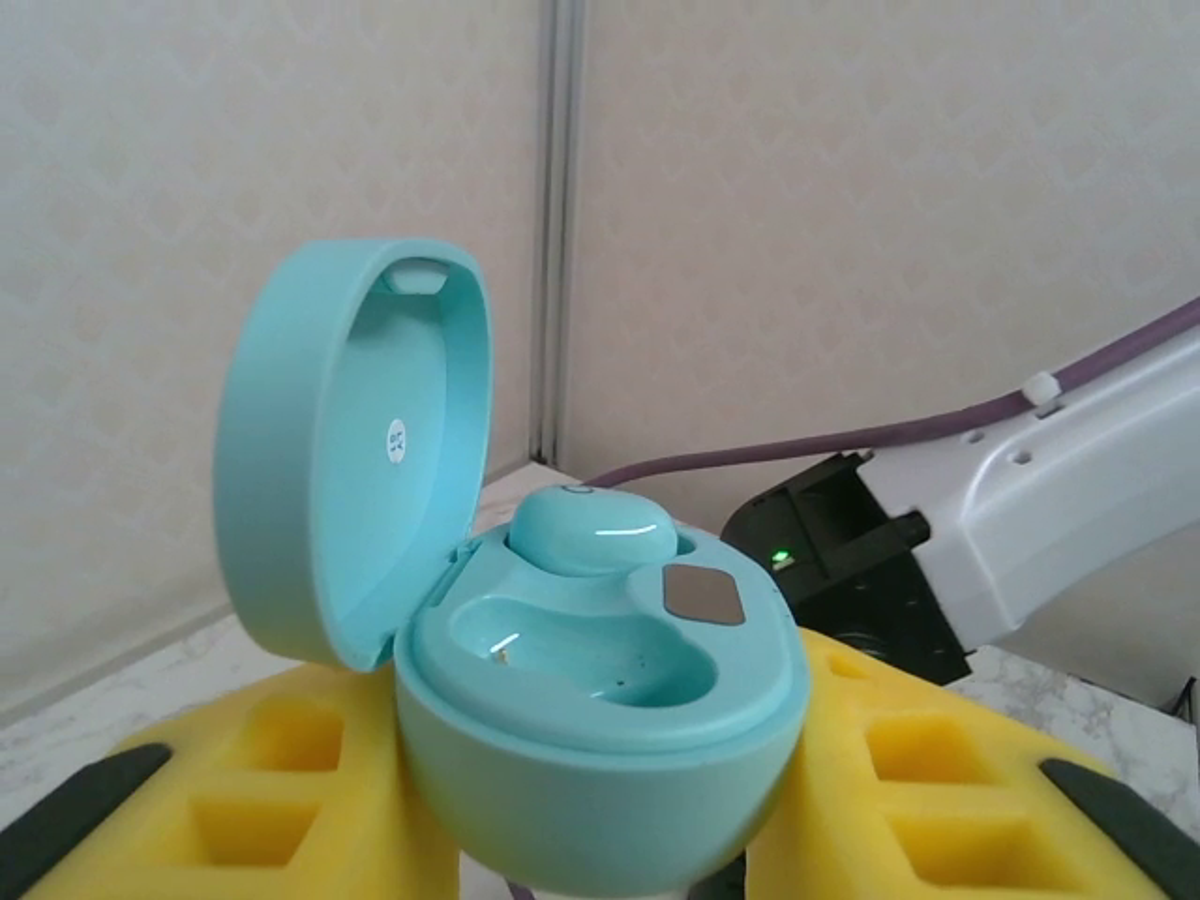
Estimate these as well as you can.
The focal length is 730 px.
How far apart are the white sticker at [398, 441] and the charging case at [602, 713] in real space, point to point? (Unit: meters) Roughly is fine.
0.05 m
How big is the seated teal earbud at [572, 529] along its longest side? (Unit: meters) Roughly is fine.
0.02 m
